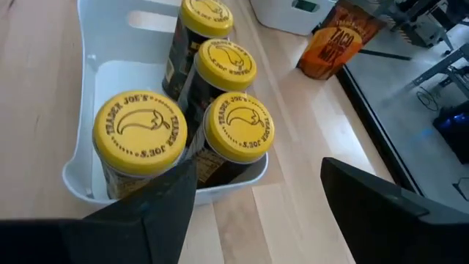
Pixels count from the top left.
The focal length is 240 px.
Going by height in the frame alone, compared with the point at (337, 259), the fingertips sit higher.
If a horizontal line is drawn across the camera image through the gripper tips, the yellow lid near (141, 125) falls above it.
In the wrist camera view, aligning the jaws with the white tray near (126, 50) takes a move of 13.5 centimetres to the left and 4.7 centimetres up.
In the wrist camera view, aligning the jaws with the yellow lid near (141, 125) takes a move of 6.2 centimetres to the left and 1.3 centimetres up.
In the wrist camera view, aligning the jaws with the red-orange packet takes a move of 15.8 centimetres to the right and 7.8 centimetres up.
